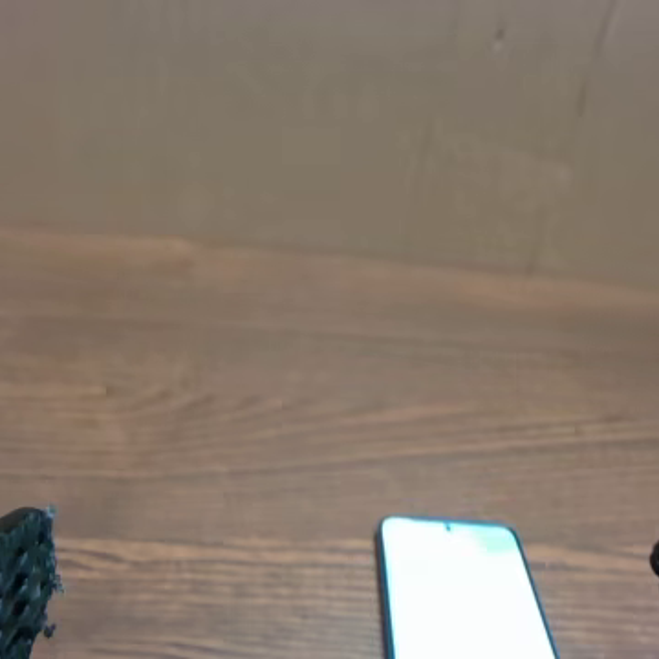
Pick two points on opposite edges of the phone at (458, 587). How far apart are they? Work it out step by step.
Physical span ≈ 7.6 cm
Edges: (381, 587), (533, 587)
Span in the image = 533 − 381 = 152 px
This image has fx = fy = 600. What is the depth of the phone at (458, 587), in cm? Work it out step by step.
Distance from the camera = focal length × physical span / span in the image = 600 × 7.6 / 152 = 30.0 cm
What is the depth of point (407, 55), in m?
0.55
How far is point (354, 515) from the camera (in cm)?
32.4
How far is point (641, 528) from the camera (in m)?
0.35
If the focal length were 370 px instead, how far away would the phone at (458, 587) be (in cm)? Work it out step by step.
Distance from the camera = focal length × physical span / span in the image = 370 × 7.6 / 152 = 18.5 cm
